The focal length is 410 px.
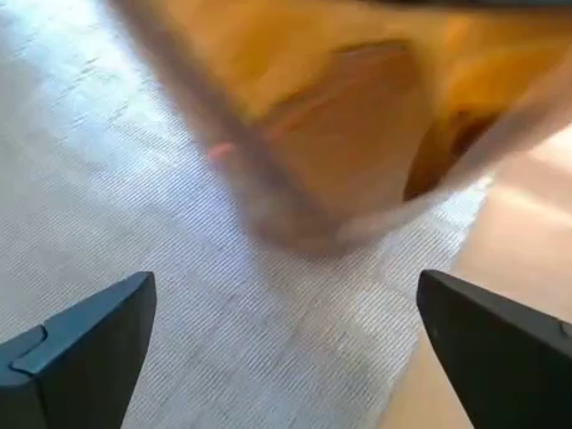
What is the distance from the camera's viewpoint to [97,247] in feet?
0.442

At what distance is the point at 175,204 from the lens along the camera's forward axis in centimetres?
14.1

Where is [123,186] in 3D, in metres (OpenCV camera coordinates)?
(-0.059, -0.010, 0.143)

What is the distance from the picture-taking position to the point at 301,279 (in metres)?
0.132

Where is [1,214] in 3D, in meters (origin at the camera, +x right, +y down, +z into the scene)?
(-0.103, 0.000, 0.138)

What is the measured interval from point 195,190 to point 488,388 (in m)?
0.103

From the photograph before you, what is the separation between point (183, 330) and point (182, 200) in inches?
1.76

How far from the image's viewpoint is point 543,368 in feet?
0.232

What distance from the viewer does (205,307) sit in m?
0.129

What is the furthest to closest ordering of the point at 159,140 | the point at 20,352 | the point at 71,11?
1. the point at 71,11
2. the point at 159,140
3. the point at 20,352

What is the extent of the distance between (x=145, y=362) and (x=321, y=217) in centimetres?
7.3

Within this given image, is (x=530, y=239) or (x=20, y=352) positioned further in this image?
(x=530, y=239)

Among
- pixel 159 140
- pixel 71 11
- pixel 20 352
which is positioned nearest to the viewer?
pixel 20 352

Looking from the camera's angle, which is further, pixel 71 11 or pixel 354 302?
pixel 71 11

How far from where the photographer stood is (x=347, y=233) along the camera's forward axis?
137mm

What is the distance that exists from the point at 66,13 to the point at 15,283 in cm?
11.8

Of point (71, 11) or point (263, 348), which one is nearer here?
point (263, 348)

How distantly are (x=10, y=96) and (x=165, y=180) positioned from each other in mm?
78

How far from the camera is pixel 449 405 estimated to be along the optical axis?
121 mm

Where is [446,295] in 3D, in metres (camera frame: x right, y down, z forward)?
(0.037, 0.019, 0.097)

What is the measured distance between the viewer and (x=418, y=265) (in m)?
0.135

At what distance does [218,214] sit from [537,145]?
0.375ft

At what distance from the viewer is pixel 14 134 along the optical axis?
0.490 feet
